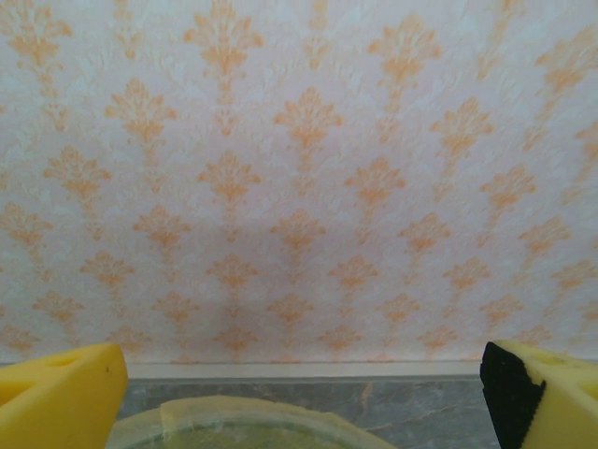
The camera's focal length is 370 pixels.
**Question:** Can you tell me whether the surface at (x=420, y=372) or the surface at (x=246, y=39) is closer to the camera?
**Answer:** the surface at (x=246, y=39)

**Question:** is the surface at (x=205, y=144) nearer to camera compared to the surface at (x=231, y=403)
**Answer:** no

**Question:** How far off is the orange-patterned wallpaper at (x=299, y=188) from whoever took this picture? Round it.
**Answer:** 0.36 meters

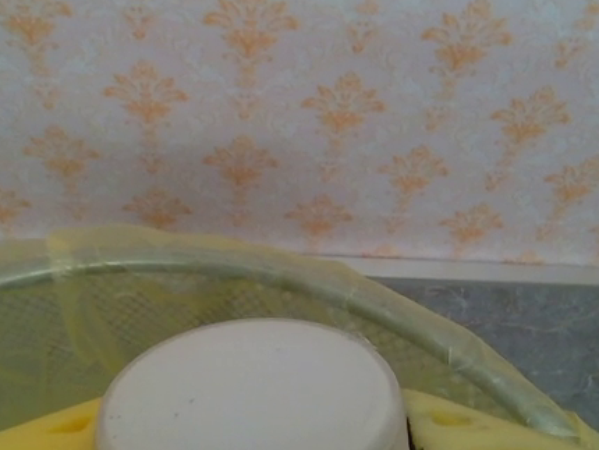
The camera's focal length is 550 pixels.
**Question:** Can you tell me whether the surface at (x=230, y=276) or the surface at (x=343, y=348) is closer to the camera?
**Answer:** the surface at (x=343, y=348)

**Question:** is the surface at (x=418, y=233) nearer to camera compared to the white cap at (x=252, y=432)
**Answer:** no

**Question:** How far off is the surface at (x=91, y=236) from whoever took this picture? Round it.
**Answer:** 0.15 meters

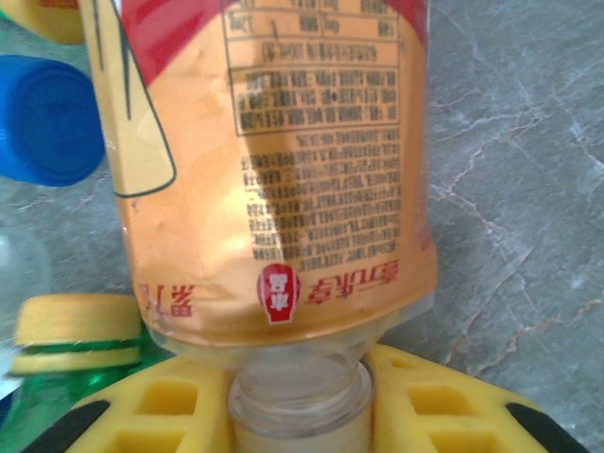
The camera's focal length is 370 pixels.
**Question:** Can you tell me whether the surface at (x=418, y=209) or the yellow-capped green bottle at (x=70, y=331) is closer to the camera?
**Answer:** the surface at (x=418, y=209)

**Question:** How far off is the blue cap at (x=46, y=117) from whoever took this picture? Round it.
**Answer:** 0.09 meters

